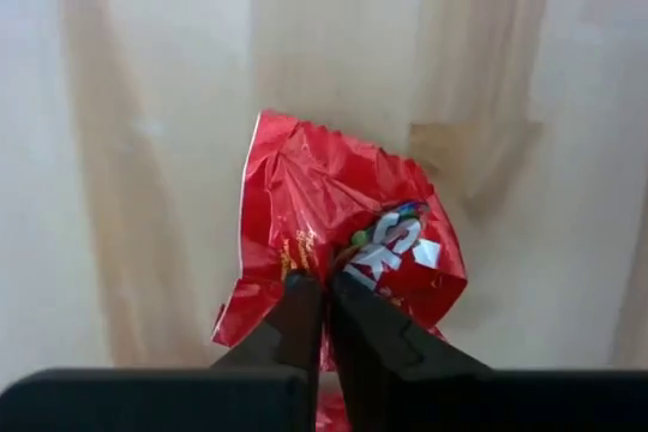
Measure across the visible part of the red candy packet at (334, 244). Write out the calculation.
True span ≈ 5.9 cm
Edges: (241, 227), (463, 269)
Span in the image = √((463 − 241)² + (269 − 227)²) = 226 px
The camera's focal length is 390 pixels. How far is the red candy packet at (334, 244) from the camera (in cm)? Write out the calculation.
Depth = focal length × true span / span in the image = 390 × 5.9 / 226 = 10.2 cm
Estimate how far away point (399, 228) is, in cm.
9.7
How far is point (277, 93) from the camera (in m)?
0.102
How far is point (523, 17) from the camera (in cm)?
10.2
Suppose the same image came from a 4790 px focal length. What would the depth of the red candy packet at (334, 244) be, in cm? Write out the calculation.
Depth = focal length × true span / span in the image = 4790 × 5.9 / 226 = 125.0 cm
